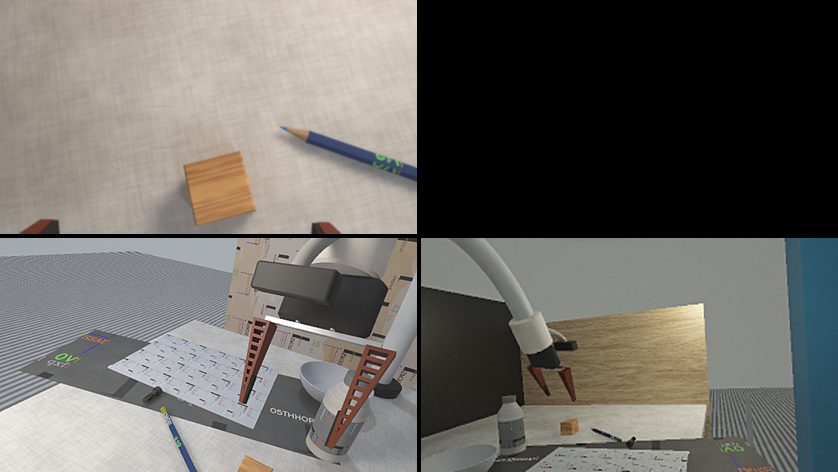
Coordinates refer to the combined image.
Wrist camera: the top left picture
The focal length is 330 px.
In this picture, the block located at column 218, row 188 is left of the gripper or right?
Right, judging by the image.

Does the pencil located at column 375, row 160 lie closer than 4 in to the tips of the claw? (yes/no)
No.

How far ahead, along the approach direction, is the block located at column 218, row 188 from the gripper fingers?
66 mm.

